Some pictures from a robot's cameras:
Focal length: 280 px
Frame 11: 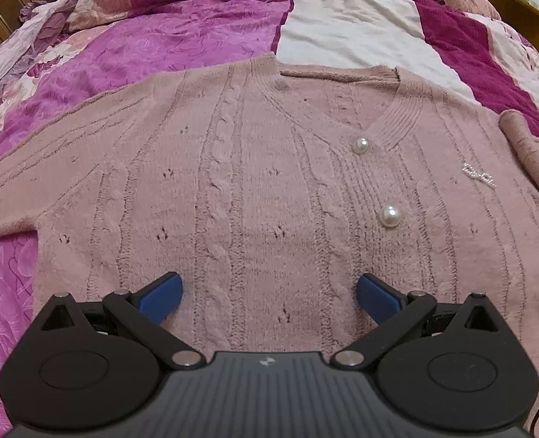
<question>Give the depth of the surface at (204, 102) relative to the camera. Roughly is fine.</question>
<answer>The depth is 0.24 metres.</answer>
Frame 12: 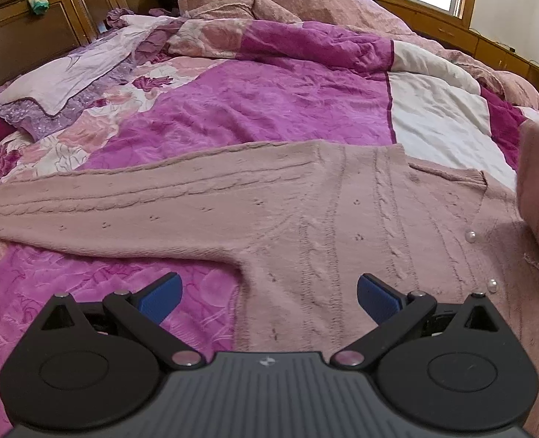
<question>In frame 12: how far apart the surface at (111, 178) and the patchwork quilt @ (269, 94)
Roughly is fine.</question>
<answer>Estimated: 0.29 metres.</answer>
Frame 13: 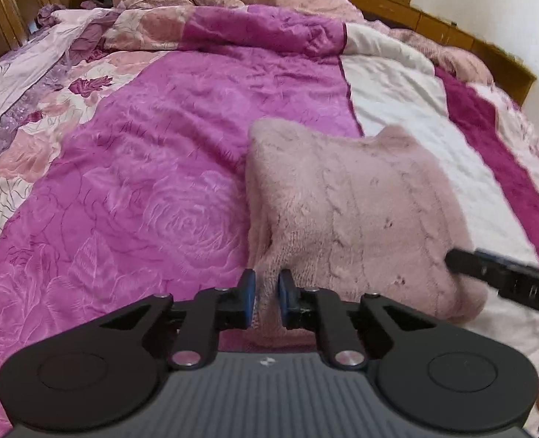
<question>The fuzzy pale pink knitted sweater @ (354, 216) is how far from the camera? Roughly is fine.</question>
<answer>Close to 0.19 metres.</answer>
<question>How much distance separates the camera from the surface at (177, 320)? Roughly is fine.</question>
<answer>0.09 metres or so.</answer>
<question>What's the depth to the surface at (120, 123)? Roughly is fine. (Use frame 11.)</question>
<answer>Roughly 0.21 metres from the viewpoint.</answer>
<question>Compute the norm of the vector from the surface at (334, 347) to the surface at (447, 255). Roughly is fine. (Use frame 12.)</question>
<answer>I get 0.15 metres.</answer>
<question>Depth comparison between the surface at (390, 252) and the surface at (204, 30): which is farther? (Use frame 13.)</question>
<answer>Farther: the surface at (204, 30)</answer>
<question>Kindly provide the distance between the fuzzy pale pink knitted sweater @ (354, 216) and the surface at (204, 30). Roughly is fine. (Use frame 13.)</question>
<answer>Estimated: 0.58 metres.</answer>
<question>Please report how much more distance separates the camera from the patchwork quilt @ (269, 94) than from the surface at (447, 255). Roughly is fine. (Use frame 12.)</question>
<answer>It's 0.20 metres deeper.</answer>
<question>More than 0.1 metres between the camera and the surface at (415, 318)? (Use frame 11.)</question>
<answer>No</answer>
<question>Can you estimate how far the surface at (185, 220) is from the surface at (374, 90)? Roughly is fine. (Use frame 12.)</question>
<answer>Around 0.53 metres.</answer>
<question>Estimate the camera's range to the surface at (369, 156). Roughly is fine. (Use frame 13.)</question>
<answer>Roughly 0.26 metres.</answer>
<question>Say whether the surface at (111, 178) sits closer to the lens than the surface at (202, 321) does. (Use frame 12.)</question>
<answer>No</answer>
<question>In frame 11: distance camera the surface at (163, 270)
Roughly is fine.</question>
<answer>I'd say 0.15 metres.</answer>
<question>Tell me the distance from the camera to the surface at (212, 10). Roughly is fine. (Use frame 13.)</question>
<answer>0.49 metres, roughly.</answer>
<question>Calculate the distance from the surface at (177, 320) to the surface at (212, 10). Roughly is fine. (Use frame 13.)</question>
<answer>The distance is about 0.66 metres.</answer>
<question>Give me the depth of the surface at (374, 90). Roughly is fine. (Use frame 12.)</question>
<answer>Around 0.55 metres.</answer>
